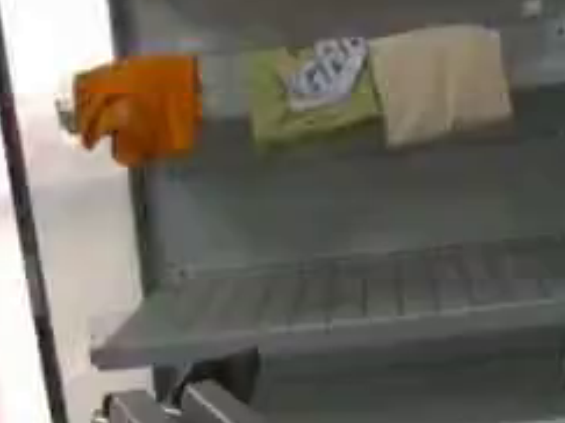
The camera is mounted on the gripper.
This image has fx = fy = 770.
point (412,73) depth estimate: 111 centimetres.
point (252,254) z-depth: 158 centimetres.
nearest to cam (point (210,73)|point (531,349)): Point (210,73).
